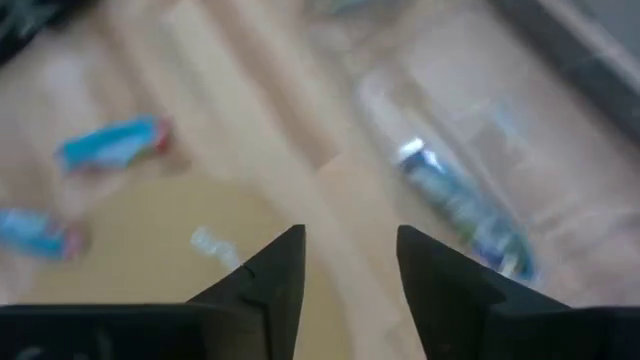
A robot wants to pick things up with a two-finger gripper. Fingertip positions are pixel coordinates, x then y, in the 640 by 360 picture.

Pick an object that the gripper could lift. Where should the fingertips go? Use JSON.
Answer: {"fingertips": [[124, 120], [138, 168]]}

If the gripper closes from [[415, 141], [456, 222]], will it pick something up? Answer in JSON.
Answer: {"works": false, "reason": "finger_hits_object"}

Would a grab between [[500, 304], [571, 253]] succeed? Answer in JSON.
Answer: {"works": false, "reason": "misses"}

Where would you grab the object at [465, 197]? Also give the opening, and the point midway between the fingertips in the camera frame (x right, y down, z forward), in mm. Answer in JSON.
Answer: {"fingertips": [[465, 254], [515, 217]], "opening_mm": 49, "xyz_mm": [135, 43, 259]}

